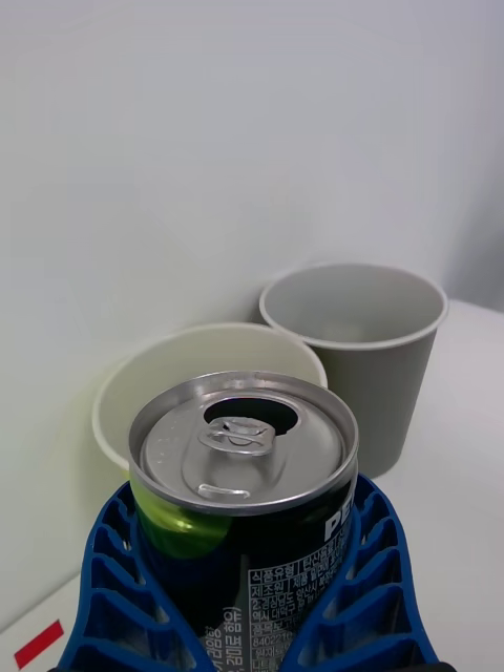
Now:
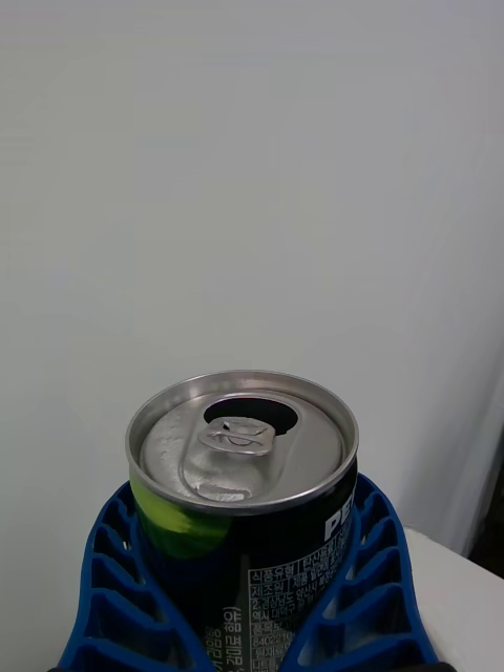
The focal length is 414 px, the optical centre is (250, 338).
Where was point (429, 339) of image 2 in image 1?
[457, 138]
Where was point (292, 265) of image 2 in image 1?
[331, 78]
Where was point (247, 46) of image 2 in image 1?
out of view
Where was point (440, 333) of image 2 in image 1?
[467, 132]
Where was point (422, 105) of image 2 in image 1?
out of view
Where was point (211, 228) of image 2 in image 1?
[277, 58]
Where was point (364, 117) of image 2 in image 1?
out of view
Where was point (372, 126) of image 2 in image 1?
out of view
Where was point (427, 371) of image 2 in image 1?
[457, 167]
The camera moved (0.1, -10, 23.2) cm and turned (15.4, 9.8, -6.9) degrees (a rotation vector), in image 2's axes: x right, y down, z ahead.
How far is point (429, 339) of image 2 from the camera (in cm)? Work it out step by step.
Same point in image 1: (457, 138)
Lens distortion: small
Corrected for the turn = (457, 138) rotated by (-15.4, -9.8, 6.9) degrees = (376, 288)
Disparity in x = 376 - 429 = -53 px
Pixels from centre = 376 - 250 = 126 px
Depth = (focal length * move right - pixels from centre * move ahead) / disparity = (414 * 0.1 - 126 * 23.2) / (-53) = (41.4 - 2923.2) / (-53) = -2881.8 / (-53) = 54.4 cm
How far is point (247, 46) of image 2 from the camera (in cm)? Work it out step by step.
Same point in image 1: out of view, so can't triangulate
Estimated depth ~ 24.0 cm
